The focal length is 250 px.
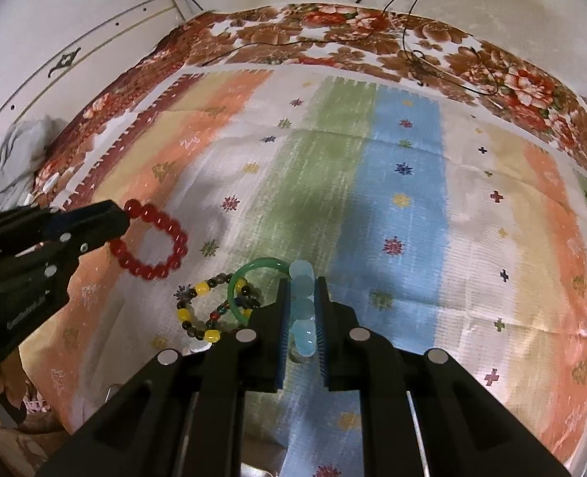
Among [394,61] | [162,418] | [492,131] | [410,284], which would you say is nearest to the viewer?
[162,418]

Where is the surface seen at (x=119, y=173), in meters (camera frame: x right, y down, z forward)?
(-0.299, -0.106, 0.351)

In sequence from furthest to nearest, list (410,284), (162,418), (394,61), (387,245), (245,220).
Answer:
(394,61)
(245,220)
(387,245)
(410,284)
(162,418)

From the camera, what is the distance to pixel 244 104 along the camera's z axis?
40.5 cm

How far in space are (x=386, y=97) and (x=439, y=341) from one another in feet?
1.338

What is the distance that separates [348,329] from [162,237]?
266 mm

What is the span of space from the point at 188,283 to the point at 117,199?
8.14 inches

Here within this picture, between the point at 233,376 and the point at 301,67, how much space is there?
57.7 centimetres

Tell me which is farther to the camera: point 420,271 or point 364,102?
point 364,102

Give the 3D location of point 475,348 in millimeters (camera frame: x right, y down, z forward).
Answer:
(181, 114, 189)

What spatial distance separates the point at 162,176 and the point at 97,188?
6.07 inches

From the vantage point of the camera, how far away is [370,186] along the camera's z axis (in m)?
0.293

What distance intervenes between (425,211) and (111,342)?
1.291 feet

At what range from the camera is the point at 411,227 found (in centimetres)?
26.0

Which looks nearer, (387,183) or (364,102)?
(387,183)

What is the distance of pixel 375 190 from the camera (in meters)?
0.290

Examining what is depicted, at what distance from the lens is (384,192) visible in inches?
11.27

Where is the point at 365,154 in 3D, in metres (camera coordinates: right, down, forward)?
(0.097, -0.114, 0.322)

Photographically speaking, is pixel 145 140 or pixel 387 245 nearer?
pixel 387 245

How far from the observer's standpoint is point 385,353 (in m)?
0.070

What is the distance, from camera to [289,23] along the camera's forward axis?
1.931 feet

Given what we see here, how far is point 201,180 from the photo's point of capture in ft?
1.045

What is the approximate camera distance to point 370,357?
0.225 ft
